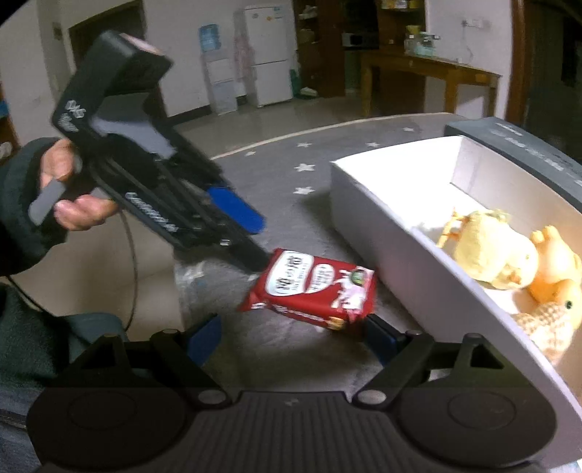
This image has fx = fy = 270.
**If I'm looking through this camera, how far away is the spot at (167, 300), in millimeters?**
About 1012 mm.

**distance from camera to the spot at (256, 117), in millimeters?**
It's roughly 2811 mm from the lens.

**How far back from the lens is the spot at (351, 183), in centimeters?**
Maybe 18.7 cm.

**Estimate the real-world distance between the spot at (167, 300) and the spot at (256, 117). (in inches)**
Looks like 94.5 in.

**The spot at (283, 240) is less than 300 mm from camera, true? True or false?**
True.

